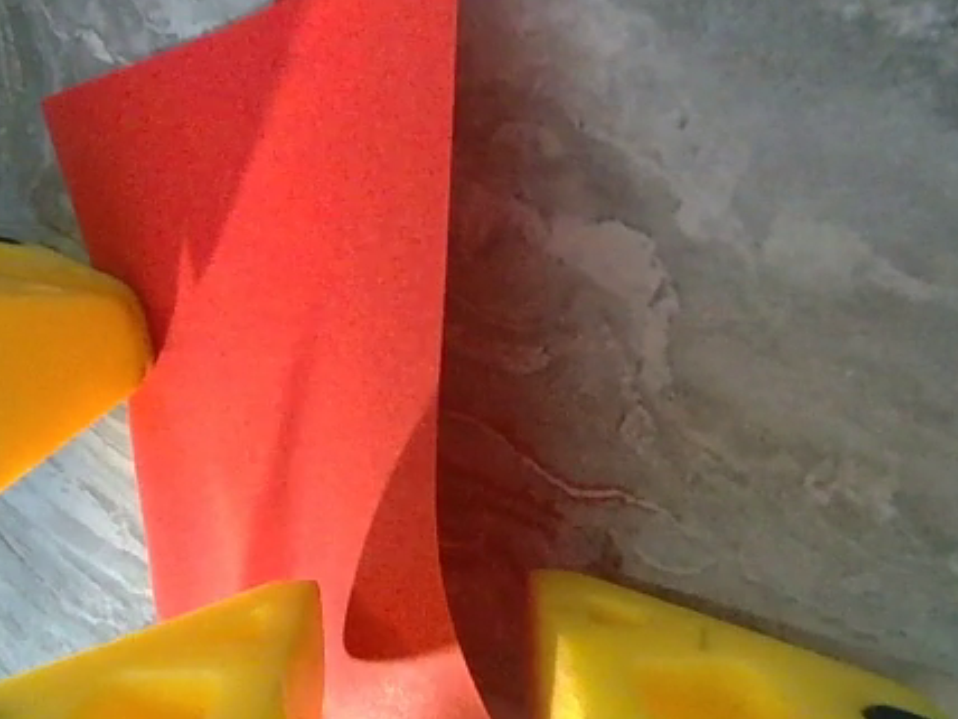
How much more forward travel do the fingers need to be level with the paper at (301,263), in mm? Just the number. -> 34
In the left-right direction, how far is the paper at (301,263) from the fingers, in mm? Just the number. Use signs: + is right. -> -16
